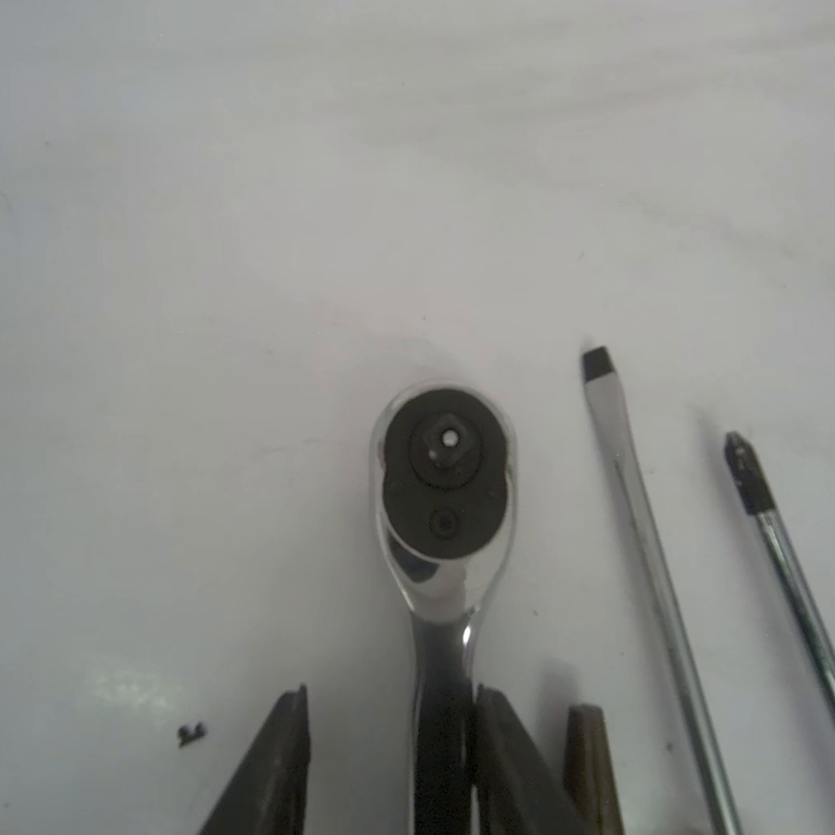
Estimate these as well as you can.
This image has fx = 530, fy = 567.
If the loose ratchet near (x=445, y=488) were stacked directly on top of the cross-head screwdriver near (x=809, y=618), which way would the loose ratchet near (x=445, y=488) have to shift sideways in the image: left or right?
right
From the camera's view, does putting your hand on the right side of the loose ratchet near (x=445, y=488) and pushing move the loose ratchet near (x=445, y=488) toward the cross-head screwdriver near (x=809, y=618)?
no
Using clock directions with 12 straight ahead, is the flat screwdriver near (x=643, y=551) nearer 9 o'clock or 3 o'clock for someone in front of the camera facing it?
9 o'clock
